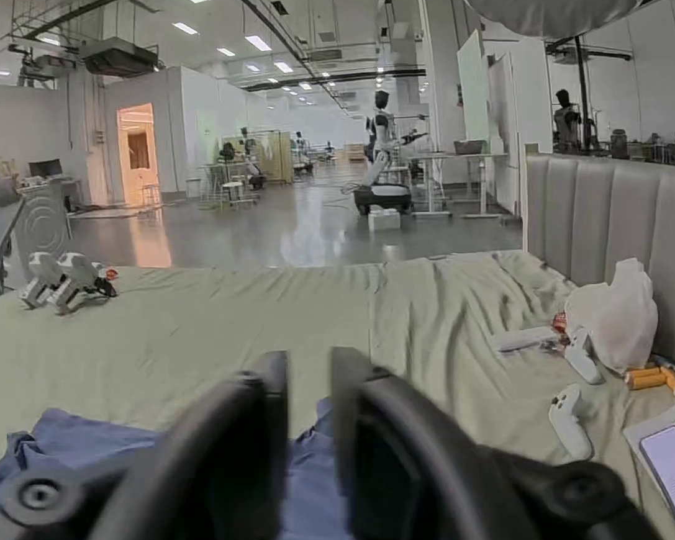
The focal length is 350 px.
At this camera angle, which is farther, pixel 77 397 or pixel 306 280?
pixel 306 280

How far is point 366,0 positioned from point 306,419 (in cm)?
873.3

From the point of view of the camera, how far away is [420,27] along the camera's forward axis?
5906 mm

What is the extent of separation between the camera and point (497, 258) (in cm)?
113.7

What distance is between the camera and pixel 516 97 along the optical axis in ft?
9.391

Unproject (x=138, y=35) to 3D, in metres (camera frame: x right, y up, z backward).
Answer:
(-4.354, 4.929, -5.608)

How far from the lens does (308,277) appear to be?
1.166 meters

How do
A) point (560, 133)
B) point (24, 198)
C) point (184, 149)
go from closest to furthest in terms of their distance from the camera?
point (24, 198) → point (560, 133) → point (184, 149)

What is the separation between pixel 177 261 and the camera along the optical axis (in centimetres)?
316.8

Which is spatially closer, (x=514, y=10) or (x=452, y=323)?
(x=452, y=323)

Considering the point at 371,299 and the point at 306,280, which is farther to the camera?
the point at 306,280

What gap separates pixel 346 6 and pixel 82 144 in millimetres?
6844

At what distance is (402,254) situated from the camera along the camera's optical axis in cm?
289.5

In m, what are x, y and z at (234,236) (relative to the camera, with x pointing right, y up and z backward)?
(-1.182, 0.362, -3.928)

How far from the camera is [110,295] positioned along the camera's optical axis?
3.409 ft

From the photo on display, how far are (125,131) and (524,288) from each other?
807.3 centimetres

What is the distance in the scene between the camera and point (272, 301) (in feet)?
3.261

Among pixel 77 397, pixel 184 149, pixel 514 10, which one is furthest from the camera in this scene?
pixel 184 149

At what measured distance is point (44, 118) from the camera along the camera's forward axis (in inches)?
207.82

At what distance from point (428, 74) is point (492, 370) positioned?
5.839 meters

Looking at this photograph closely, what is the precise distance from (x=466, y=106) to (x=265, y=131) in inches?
177.21

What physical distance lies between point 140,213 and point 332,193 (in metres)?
3.614

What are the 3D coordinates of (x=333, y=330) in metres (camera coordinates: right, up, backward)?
(-0.008, -0.142, -0.825)
